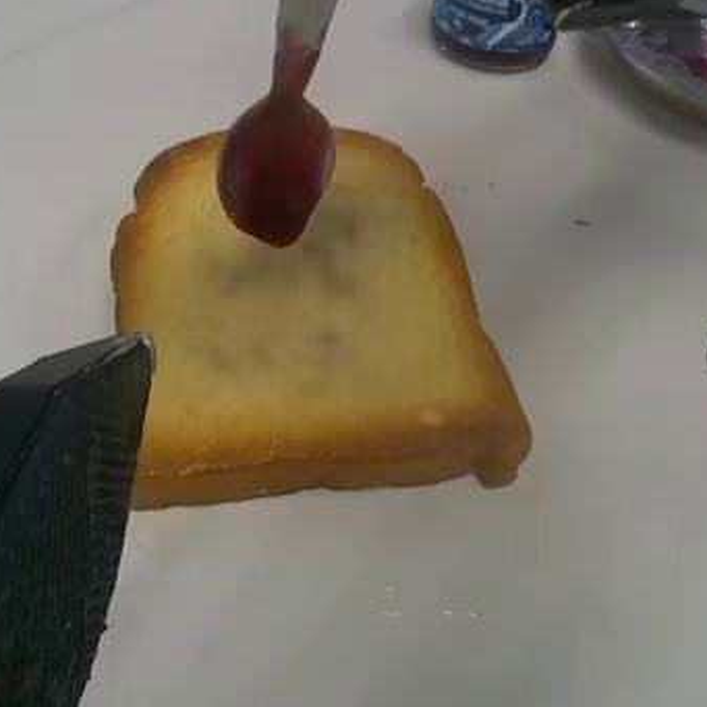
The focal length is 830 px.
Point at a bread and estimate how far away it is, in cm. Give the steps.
Pixel: (330, 363)
Edge pixels: (118, 325), (473, 302)
Apparent span = √((473 - 118)² + (325 - 302)²) = 356 px
True span ≈ 9.8 cm
Distance = focal length × true span / apparent span = 830 × 9.8 / 356 = 22.8 cm
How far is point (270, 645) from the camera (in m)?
0.185
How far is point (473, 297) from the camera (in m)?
0.241
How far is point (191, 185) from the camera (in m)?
0.259
